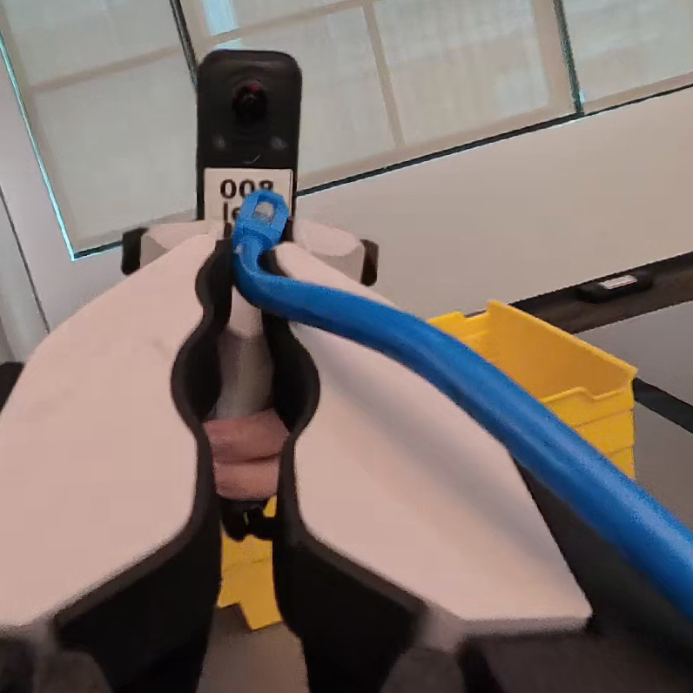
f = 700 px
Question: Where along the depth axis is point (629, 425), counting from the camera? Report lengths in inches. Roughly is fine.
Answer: 19 inches

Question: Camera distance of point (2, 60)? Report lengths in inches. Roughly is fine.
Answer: 99 inches

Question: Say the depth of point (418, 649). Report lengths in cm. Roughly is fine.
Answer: 7 centimetres

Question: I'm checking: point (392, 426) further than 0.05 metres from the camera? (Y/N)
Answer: Y

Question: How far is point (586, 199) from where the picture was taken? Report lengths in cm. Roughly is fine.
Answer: 313 centimetres

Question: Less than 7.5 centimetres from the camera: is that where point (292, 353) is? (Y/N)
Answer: N

